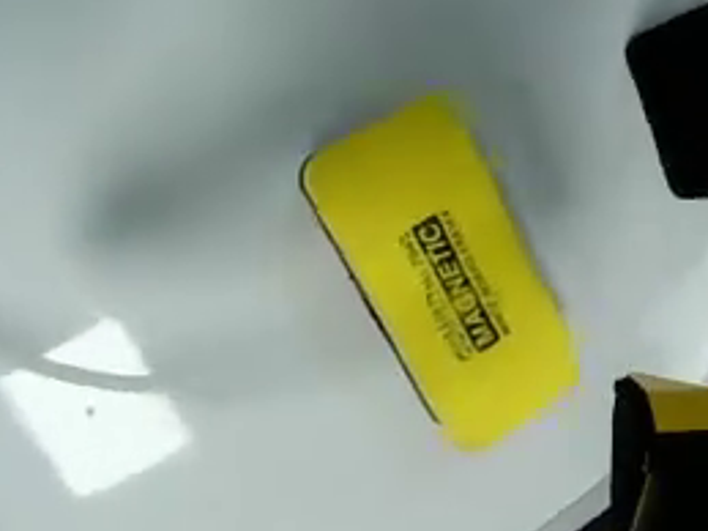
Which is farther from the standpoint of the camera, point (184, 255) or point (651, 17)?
point (651, 17)

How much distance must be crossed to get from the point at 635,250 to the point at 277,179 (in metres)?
0.14

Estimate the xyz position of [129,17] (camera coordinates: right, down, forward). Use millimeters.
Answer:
(-73, -78, 164)

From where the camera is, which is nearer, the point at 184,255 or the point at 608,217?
the point at 184,255

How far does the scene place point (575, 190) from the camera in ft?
0.67

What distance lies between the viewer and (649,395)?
0.09 meters

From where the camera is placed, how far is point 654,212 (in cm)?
21.3

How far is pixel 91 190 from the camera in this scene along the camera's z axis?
16.9 centimetres

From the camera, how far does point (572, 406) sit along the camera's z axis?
0.708 feet

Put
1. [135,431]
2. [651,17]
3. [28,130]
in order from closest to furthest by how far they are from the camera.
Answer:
1. [28,130]
2. [135,431]
3. [651,17]

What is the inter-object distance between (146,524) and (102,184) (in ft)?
0.41

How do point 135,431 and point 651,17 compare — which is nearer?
point 135,431

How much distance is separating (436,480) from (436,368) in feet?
0.20

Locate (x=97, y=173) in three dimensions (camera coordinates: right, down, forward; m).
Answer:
(-0.082, -0.027, 0.169)

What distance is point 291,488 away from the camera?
19.6 cm

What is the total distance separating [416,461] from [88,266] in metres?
0.13

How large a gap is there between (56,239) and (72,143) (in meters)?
0.03

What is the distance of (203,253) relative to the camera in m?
0.18

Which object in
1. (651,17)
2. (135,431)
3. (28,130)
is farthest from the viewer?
(651,17)

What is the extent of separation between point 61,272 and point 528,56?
7.04 inches

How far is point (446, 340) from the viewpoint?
17.3 centimetres

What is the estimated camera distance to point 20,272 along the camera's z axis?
0.17 metres

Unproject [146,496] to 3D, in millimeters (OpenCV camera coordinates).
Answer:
(-70, 86, 186)
